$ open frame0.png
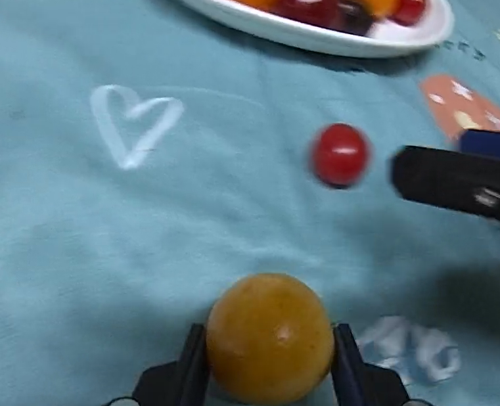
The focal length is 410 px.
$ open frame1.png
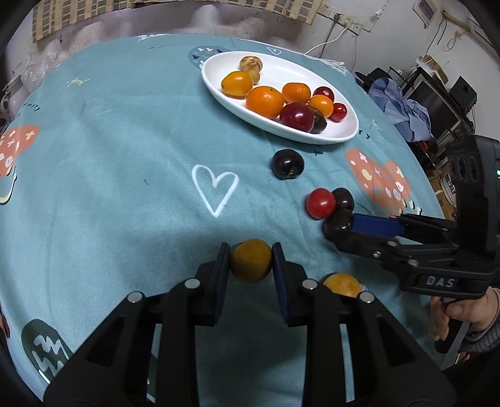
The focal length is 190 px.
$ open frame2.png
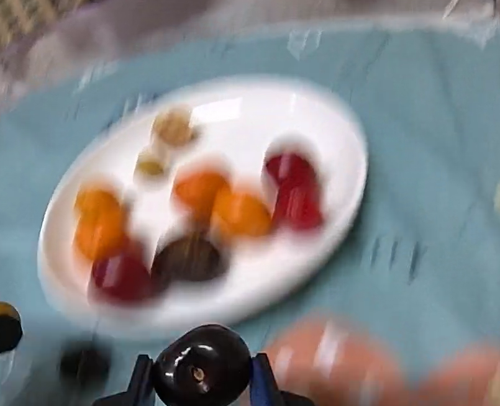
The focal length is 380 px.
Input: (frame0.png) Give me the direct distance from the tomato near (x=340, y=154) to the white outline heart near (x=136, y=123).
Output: 9.7 cm
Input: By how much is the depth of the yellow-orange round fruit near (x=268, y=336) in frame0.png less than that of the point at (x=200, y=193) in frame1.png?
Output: 6.2 cm
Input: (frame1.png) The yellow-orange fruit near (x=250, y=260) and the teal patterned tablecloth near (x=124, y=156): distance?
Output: 15.0 cm
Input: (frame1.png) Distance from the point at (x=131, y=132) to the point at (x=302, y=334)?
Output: 24.9 cm
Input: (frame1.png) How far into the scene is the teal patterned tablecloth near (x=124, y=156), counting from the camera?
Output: 15.3 cm
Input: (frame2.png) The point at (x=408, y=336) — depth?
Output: 17.7 cm
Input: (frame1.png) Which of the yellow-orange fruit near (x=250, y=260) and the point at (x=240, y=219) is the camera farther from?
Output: The point at (x=240, y=219)
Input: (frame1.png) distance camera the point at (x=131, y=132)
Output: 16.7 cm
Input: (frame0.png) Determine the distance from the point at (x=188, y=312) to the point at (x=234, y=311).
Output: 4.6 cm
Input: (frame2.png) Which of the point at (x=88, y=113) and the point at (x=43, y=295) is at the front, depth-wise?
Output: The point at (x=43, y=295)
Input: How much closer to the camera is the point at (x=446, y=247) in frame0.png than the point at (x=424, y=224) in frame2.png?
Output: 3.5 cm
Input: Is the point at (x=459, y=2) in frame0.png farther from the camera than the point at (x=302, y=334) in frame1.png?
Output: Yep
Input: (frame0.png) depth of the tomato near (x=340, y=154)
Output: 18.1 cm
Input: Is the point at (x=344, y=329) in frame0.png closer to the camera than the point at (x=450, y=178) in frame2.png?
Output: Yep
